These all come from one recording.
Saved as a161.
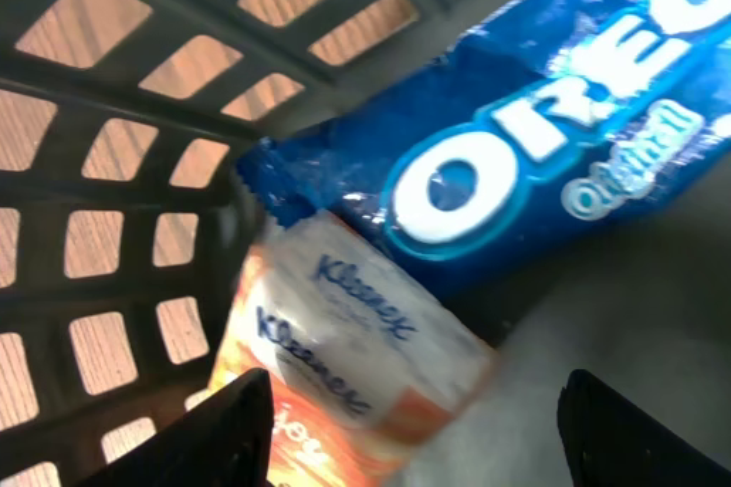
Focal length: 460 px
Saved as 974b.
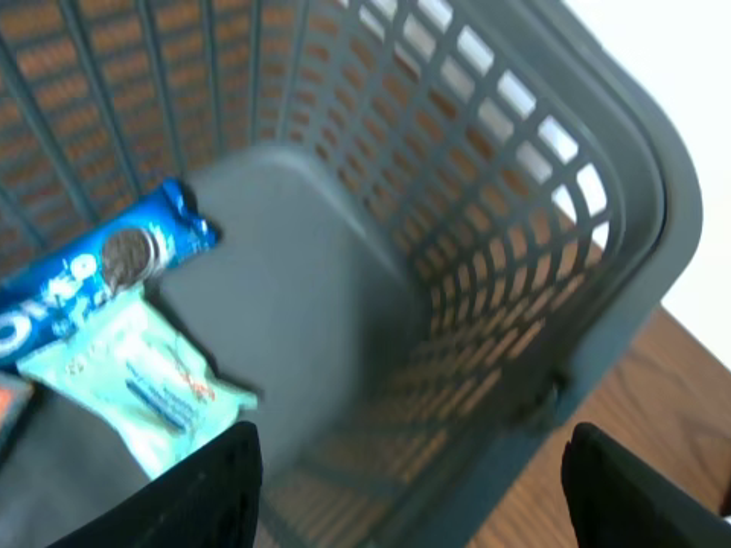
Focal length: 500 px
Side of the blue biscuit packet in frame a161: right.
